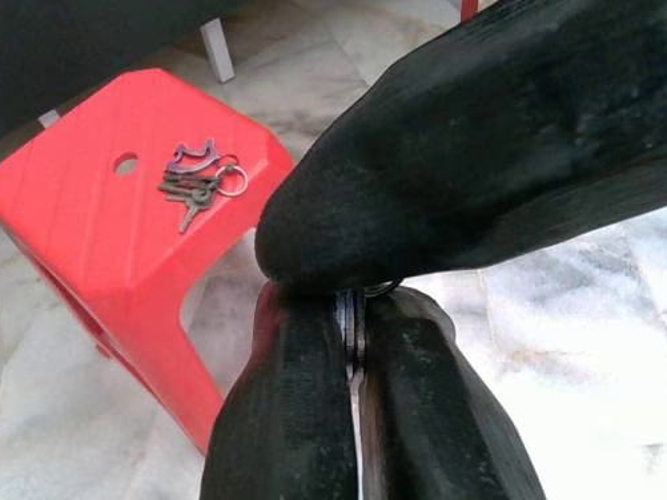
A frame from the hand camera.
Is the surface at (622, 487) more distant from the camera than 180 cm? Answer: No
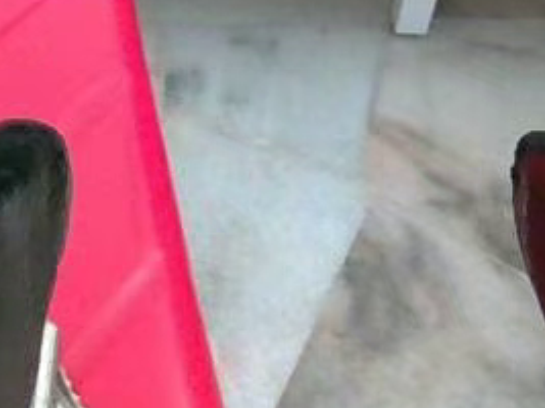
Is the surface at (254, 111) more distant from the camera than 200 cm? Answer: No
